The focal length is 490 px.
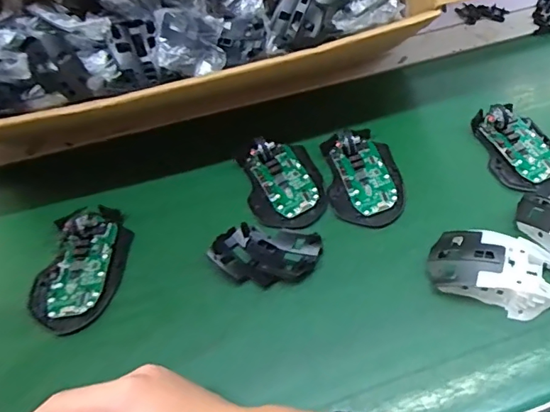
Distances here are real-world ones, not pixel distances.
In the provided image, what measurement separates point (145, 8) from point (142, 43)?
0.040m

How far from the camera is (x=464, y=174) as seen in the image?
1.529 ft

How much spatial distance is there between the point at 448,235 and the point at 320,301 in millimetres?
127

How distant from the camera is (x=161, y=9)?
0.496 metres

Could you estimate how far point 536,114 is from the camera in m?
0.481

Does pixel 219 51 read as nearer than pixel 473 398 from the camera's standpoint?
No

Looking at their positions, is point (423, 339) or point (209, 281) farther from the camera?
point (209, 281)

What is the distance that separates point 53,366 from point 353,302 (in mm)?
254

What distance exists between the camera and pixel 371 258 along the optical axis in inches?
17.30

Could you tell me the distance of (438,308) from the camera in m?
0.399

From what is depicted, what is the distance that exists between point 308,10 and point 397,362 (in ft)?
1.215

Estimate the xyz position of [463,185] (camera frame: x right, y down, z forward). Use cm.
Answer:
(18.7, -2.0, 45.7)

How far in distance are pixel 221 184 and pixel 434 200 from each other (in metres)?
0.221

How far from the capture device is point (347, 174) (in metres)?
0.491

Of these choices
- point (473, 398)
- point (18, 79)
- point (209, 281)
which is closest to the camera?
point (473, 398)

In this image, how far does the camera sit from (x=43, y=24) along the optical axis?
1.720 feet

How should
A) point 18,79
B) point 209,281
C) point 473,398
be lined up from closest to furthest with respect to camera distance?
point 473,398
point 209,281
point 18,79

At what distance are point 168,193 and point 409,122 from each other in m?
0.270

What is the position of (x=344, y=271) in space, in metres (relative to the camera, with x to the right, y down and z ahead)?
(0.065, 0.058, 0.440)

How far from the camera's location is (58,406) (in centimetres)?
35.0

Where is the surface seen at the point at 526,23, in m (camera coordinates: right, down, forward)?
(0.328, -0.240, 0.565)

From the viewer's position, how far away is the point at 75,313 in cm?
48.7
